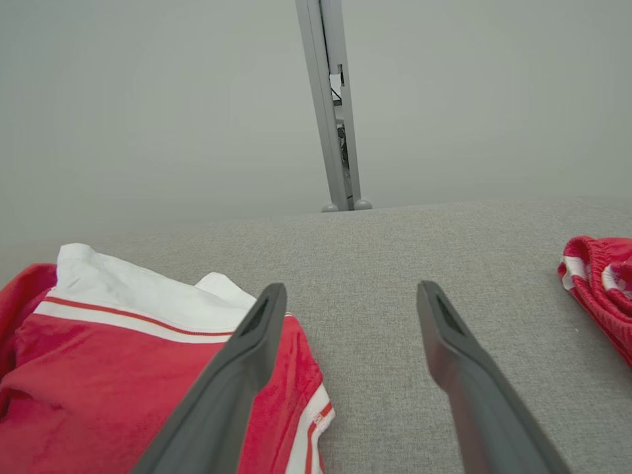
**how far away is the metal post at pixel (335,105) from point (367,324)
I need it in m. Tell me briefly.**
Around 0.511m.

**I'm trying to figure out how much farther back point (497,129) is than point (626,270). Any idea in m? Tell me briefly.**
0.409m, approximately.

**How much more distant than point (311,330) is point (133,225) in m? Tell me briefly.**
0.598m farther.

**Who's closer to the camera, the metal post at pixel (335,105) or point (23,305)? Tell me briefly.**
Point (23,305), by the look of it.

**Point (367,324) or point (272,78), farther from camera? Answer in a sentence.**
Point (272,78) sits farther back.

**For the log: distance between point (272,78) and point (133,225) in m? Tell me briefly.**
Roughly 0.503m in a straight line.

